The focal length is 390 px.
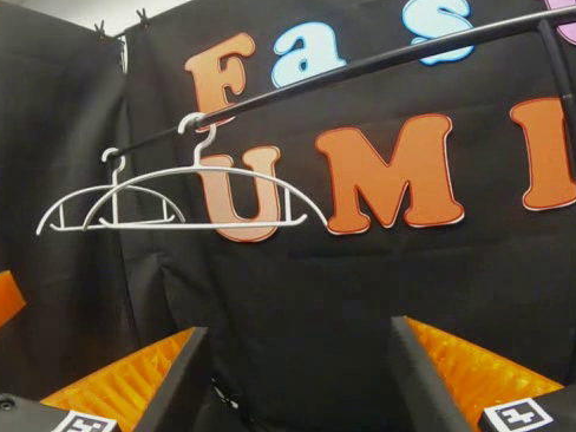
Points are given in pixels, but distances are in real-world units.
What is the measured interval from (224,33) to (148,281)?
992 millimetres

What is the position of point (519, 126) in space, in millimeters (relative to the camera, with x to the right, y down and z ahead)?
(552, -220, 749)

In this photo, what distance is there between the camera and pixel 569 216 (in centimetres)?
71.8

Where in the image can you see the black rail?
[380, 60]

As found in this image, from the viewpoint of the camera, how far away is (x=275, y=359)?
3.763 feet

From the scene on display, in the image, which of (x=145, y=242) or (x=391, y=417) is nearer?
(x=391, y=417)

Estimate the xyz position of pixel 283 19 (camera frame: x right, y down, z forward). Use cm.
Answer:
(-1.3, -66.7, 99.4)

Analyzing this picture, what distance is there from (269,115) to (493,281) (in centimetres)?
78.6

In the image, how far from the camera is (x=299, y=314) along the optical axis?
3.535ft

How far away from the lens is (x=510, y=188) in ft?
2.55

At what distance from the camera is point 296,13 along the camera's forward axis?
976mm

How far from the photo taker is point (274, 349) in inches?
45.00

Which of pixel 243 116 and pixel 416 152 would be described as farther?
pixel 243 116

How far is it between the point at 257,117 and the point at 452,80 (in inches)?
21.71

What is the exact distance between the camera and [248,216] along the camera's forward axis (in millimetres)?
1135

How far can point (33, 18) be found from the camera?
876mm

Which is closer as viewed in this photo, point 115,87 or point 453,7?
point 453,7

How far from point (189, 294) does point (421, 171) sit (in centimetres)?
89.9
